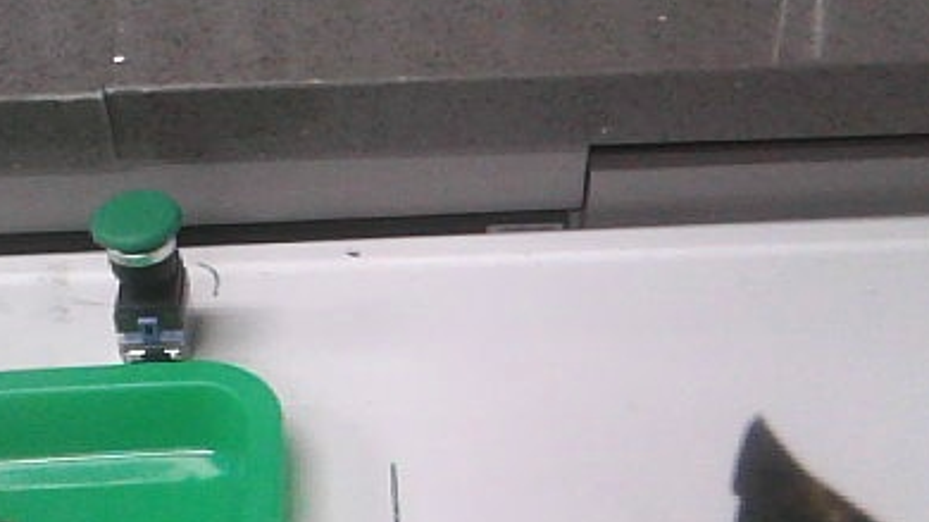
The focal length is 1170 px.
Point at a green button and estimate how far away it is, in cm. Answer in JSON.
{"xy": [139, 220], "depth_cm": 48.9}
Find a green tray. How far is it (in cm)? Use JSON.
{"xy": [139, 475], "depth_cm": 47.5}
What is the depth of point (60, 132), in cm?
54.3
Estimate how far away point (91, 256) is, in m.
0.593
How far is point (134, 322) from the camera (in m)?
0.504
